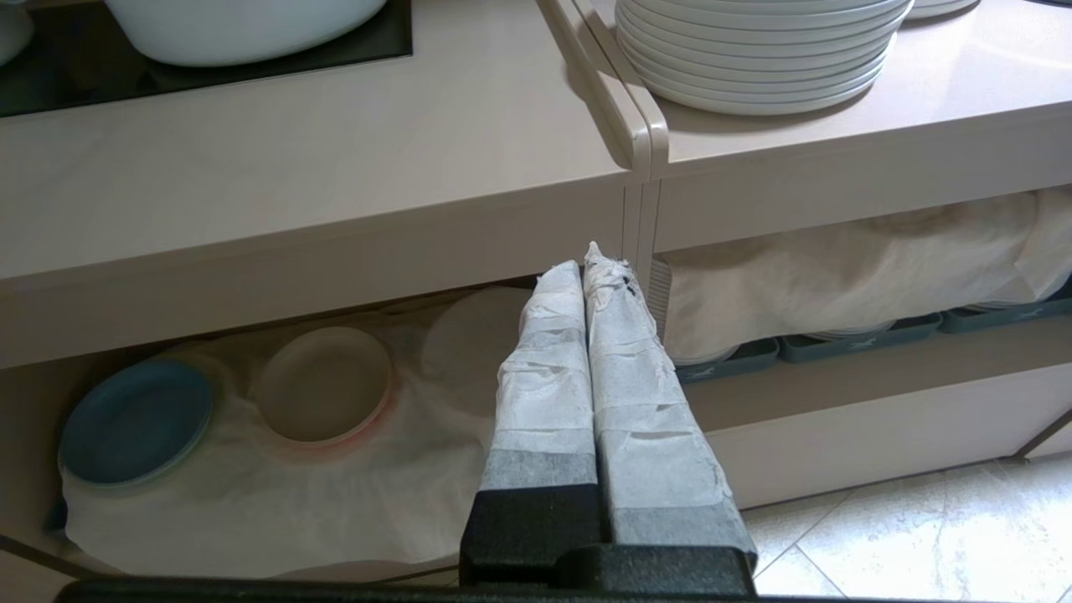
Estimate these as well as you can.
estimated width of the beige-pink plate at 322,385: 19.4 cm
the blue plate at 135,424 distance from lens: 77.8 cm
